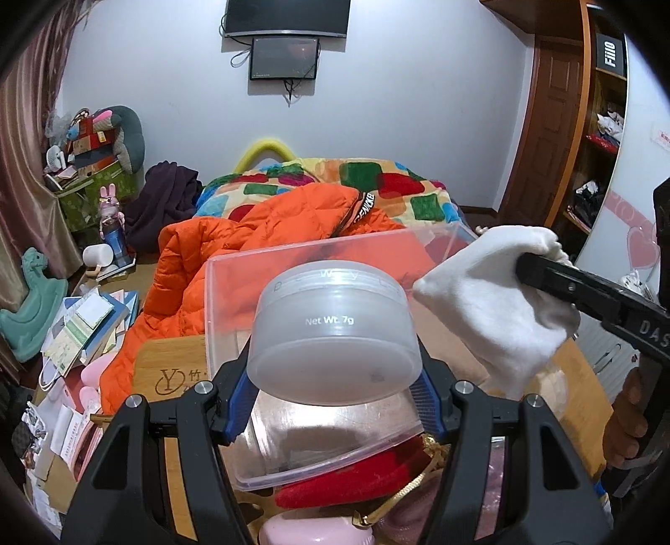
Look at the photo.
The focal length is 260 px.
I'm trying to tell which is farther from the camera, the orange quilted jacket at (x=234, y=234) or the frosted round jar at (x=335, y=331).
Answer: The orange quilted jacket
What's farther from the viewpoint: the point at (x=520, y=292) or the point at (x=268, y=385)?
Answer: The point at (x=520, y=292)
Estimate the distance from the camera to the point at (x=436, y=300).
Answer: 15.1 centimetres
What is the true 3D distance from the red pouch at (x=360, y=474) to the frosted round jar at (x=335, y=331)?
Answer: 7.1 centimetres
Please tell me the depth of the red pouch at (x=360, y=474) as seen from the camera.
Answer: 8.4 centimetres
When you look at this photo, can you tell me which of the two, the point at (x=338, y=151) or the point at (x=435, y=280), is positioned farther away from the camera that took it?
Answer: The point at (x=338, y=151)
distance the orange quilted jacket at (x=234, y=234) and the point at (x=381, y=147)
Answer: 165.3 centimetres
